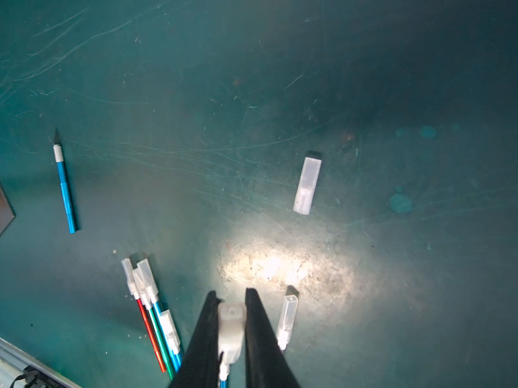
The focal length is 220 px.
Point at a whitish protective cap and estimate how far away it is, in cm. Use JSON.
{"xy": [167, 324], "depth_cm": 25.5}
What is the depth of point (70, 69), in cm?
25.6
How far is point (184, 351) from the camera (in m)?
0.262
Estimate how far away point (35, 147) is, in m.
0.314
